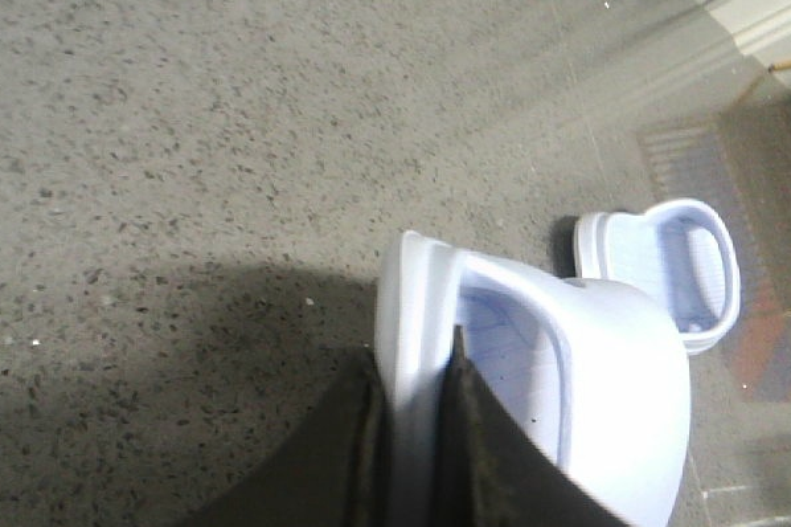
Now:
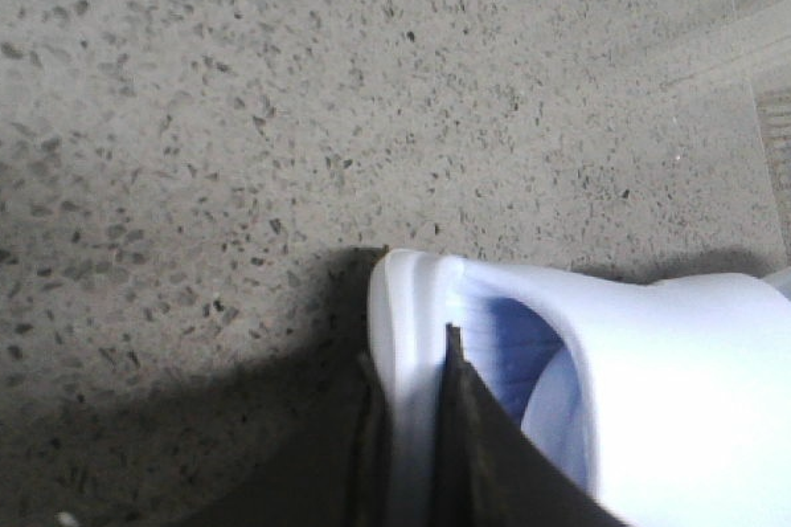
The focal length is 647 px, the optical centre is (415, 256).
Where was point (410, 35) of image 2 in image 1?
[348, 135]
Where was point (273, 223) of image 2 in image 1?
[284, 255]
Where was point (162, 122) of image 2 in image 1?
[222, 205]
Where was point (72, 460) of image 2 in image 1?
[205, 381]
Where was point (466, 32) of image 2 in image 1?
[382, 128]
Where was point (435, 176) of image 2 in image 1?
[373, 221]
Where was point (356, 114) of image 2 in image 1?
[322, 188]
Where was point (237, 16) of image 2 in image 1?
[251, 140]
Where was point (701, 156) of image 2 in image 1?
[557, 191]
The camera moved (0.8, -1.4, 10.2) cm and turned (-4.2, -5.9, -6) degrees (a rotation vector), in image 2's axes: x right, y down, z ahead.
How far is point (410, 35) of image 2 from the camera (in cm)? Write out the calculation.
Same point in image 1: (348, 135)
Lens distortion: small
With the camera's turn undone = (348, 135) rotated by (4.2, 5.9, 6) degrees = (430, 83)
Shift in y = 83 − 35 = 48 px
Pixels from centre = 83 − 256 = -173 px
Depth = (focal length × move down − pixels from centre × move ahead) / shift = (647 × (-1.4) − (-173) × 10.2) / 48 = (-905.8 − (-1764.6)) / 48 = 858.8 / 48 = 17.9 cm
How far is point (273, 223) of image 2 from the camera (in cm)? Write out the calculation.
Same point in image 1: (284, 255)
Lens distortion: small
With the camera's turn undone = (284, 255) rotated by (4.2, 5.9, 6) degrees = (355, 198)
Shift in x = 355 − 273 = 82 px
Pixels from centre = 355 − 415 = -60 px
Depth = (focal length × move right − pixels from centre × move ahead) / shift = (647 × 0.8 − (-60) × 10.2) / 82 = (517.6 − (-612)) / 82 = 1129.6 / 82 = 13.8 cm
